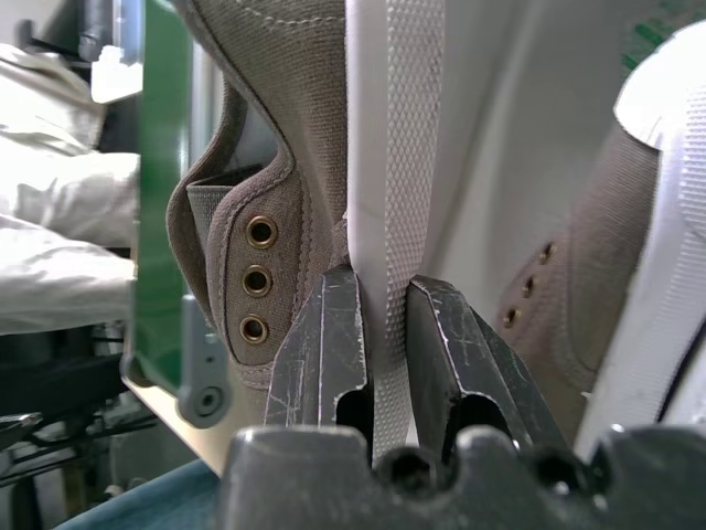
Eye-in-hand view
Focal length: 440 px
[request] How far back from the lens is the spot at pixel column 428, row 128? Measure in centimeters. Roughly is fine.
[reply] approx. 8 cm
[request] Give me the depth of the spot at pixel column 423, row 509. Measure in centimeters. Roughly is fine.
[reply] approx. 4 cm
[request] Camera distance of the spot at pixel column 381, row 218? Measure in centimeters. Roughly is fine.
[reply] approx. 8 cm
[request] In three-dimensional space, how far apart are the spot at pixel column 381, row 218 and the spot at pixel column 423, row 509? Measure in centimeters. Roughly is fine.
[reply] approx. 5 cm
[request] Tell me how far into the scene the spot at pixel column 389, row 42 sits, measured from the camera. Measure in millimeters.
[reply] approx. 73 mm
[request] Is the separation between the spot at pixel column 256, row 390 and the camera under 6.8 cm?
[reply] no
